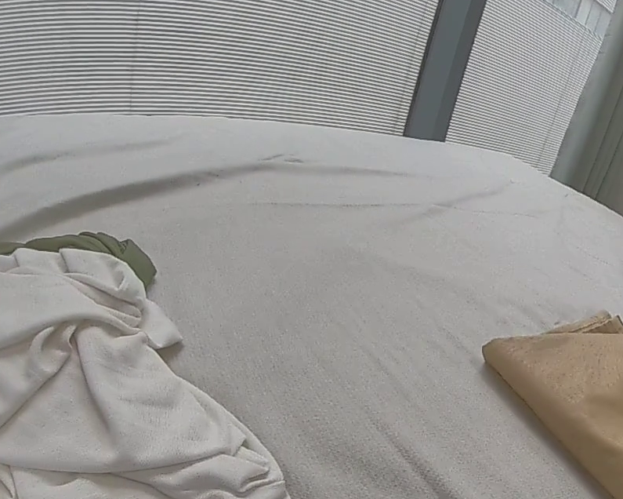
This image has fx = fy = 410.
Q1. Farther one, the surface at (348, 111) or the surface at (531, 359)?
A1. The surface at (348, 111).

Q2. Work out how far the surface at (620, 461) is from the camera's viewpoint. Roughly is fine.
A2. 17 cm.

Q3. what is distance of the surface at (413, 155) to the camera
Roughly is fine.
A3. 100 cm.

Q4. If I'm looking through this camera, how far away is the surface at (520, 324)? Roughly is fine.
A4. 36 cm.

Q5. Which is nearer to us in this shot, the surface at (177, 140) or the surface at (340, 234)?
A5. The surface at (340, 234).

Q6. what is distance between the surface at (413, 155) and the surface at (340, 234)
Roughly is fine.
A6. 61 cm.

